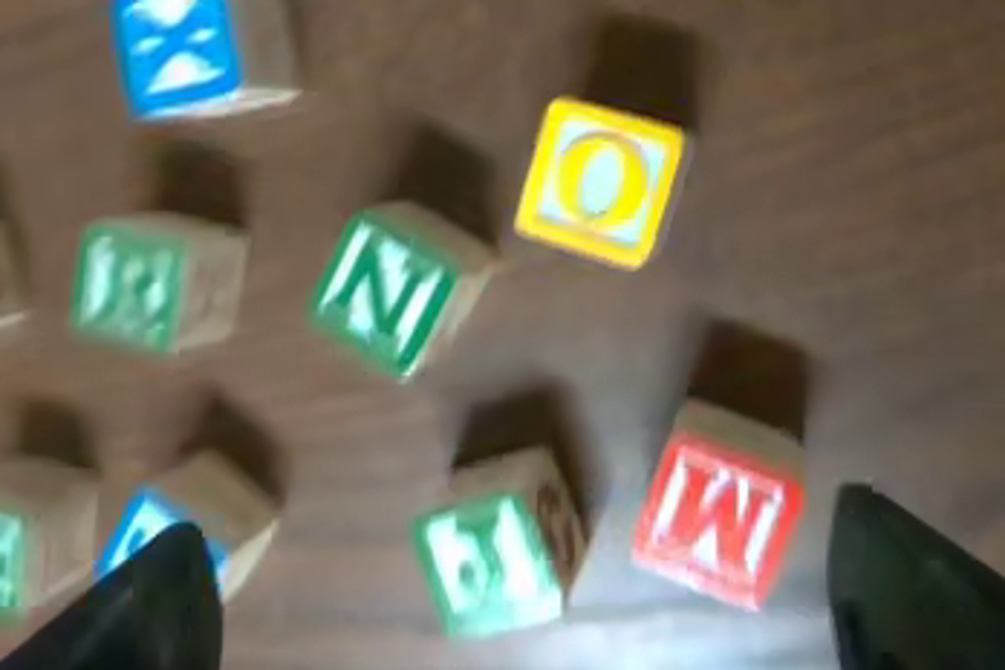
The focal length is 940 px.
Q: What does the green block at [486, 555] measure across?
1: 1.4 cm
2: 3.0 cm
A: 2: 3.0 cm
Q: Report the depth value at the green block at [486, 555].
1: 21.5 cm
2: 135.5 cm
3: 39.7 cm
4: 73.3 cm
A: 1: 21.5 cm
